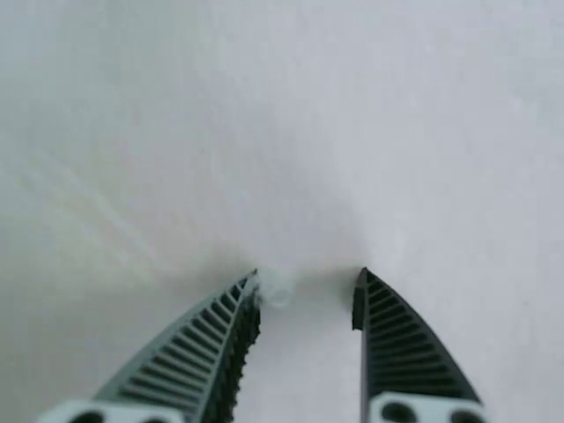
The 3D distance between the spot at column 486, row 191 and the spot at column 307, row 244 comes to 69 millimeters.
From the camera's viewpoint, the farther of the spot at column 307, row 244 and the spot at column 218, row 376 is the spot at column 307, row 244.
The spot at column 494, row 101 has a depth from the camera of 145 millimeters.
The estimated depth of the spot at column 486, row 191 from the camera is 149 millimeters.
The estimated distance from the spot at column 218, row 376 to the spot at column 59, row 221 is 94 millimeters.
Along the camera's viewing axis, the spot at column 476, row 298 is 153 millimeters out.
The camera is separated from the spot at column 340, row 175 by 148 millimeters.
